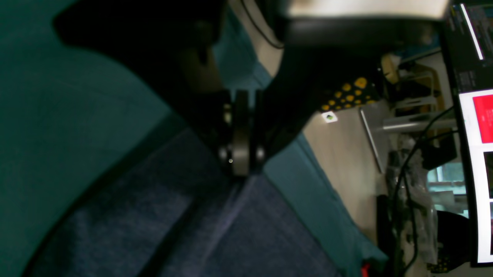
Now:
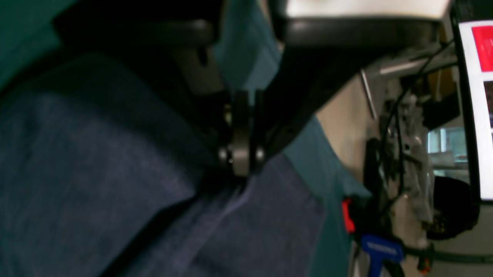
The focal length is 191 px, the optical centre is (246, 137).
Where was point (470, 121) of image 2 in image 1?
[470, 190]
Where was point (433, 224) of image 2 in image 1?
[437, 265]
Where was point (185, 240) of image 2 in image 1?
out of view
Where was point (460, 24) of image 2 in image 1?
[461, 95]
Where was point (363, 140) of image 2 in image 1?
[374, 196]
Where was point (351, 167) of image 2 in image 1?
[366, 228]
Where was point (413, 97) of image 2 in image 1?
[413, 141]
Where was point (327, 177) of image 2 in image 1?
[348, 246]
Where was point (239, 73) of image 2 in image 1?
[274, 168]
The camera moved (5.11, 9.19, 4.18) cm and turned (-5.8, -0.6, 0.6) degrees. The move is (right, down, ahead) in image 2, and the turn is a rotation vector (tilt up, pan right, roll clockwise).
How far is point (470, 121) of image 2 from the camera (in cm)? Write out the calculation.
In image 1: (470, 190)
Lens distortion: too large to triangulate
Estimated depth: about 37.2 cm
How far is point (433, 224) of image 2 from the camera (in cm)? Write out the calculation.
In image 1: (437, 265)
Lens distortion: too large to triangulate
Estimated depth: about 91.1 cm
